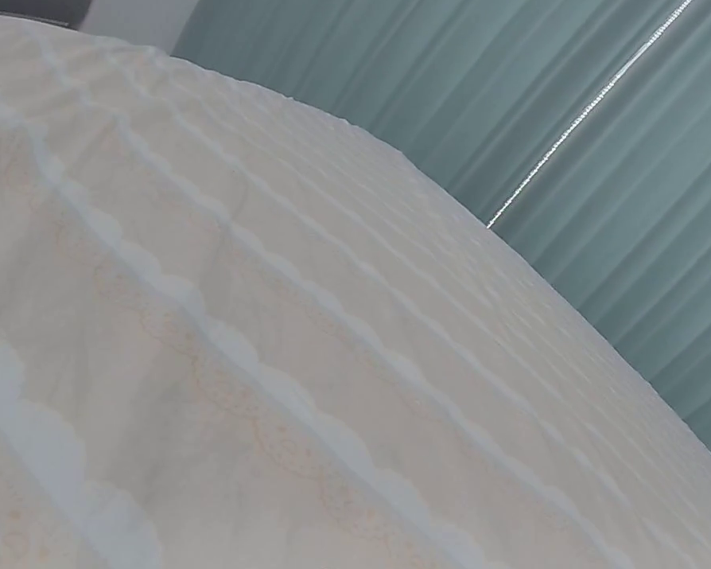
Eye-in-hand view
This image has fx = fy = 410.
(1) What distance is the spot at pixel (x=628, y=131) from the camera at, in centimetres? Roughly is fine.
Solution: 116
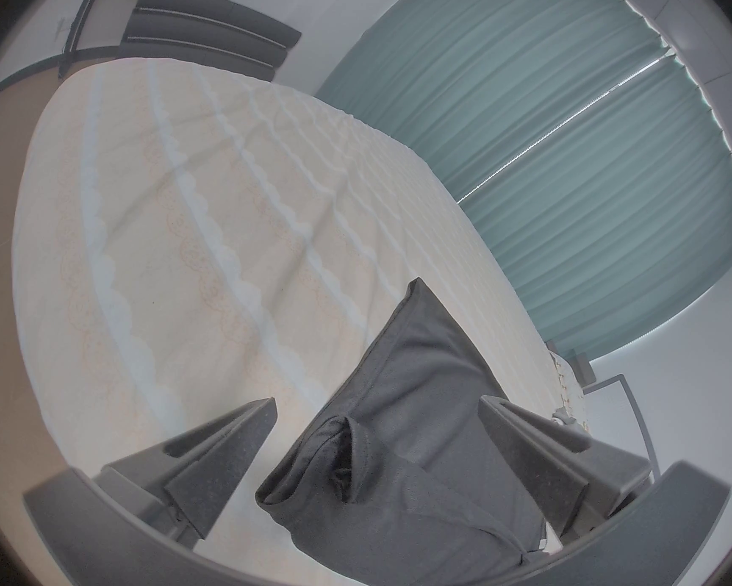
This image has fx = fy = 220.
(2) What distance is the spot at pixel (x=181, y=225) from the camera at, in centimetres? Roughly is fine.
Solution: 12
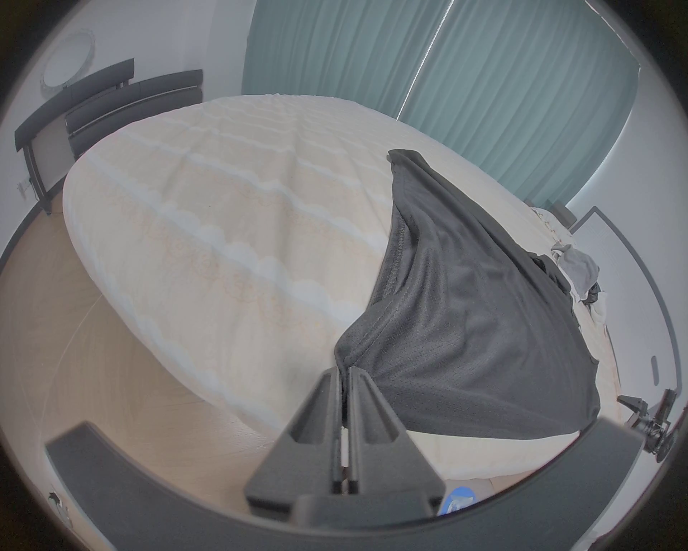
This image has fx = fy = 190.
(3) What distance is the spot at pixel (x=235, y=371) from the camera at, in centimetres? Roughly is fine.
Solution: 8
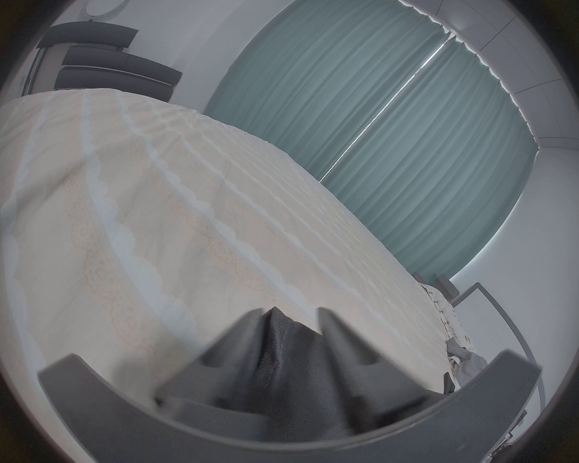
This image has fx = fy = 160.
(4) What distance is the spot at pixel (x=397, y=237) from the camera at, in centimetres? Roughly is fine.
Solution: 129
